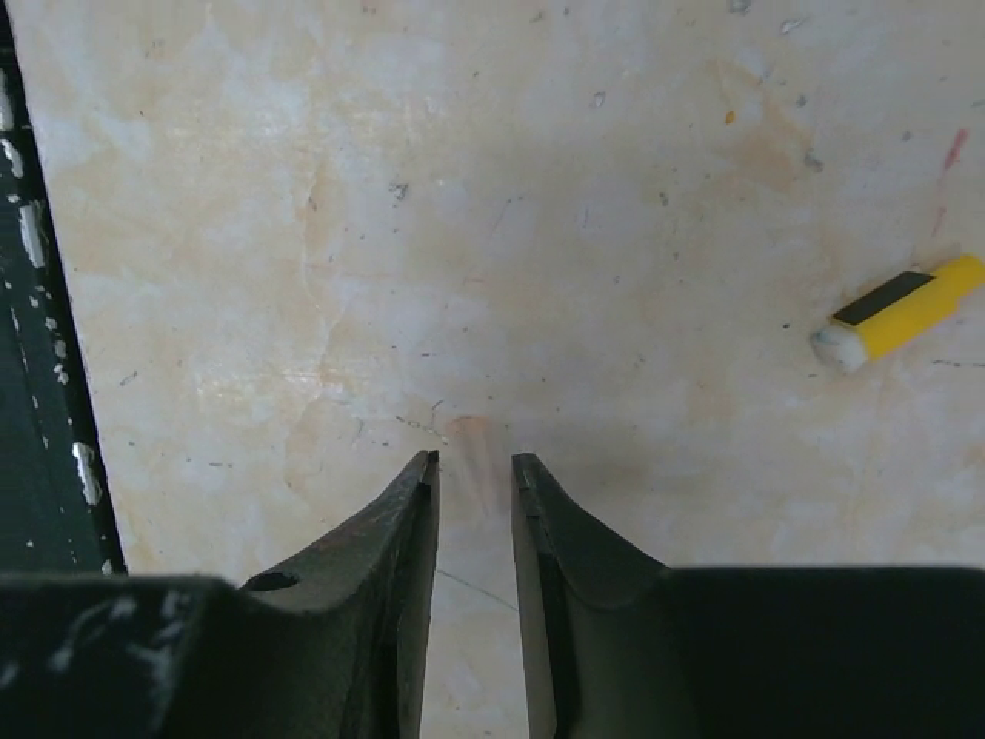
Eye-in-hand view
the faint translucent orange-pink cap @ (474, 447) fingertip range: 1.9 centimetres
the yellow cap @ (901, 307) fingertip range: 11.1 centimetres
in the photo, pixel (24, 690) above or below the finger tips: below
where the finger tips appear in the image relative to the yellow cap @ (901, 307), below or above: below
